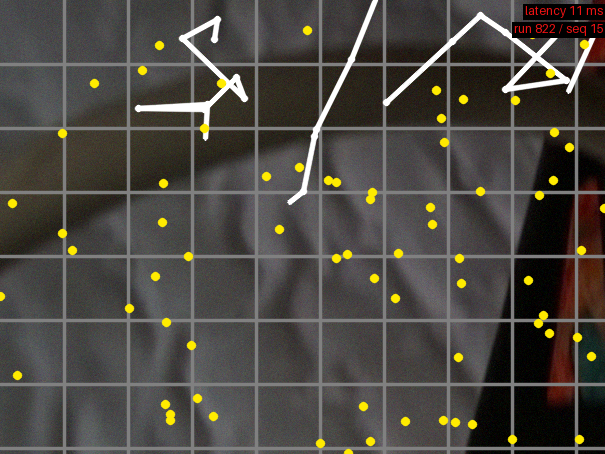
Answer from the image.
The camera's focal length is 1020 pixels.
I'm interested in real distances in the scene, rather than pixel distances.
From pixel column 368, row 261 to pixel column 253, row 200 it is 76 mm.
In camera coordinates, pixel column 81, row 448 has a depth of 566 mm.
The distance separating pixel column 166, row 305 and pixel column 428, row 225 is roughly 147 mm.
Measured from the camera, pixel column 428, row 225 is 585 mm away.
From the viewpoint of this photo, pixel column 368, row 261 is 584 mm away.
